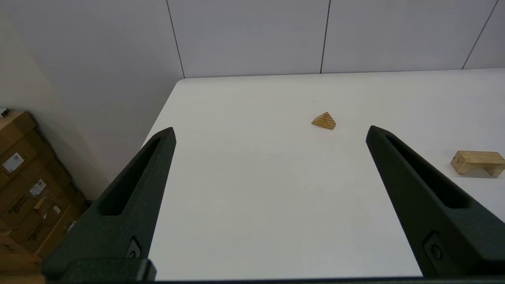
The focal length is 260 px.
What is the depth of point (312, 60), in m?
0.70
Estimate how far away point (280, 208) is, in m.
0.38
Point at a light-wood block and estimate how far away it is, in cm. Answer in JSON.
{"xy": [325, 121], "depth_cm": 54.3}
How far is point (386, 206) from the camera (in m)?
0.38
